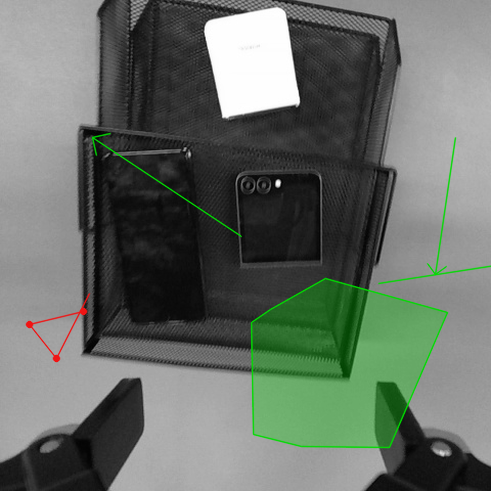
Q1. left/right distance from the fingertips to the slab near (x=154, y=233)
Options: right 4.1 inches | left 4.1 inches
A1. left 4.1 inches

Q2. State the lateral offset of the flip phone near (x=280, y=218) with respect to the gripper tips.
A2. right 0.2 inches

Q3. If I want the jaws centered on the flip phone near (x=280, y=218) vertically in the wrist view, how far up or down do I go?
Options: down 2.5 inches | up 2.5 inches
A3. up 2.5 inches

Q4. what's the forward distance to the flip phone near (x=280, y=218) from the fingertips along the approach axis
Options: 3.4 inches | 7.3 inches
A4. 7.3 inches

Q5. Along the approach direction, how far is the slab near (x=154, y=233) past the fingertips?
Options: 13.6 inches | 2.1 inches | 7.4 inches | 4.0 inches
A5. 7.4 inches

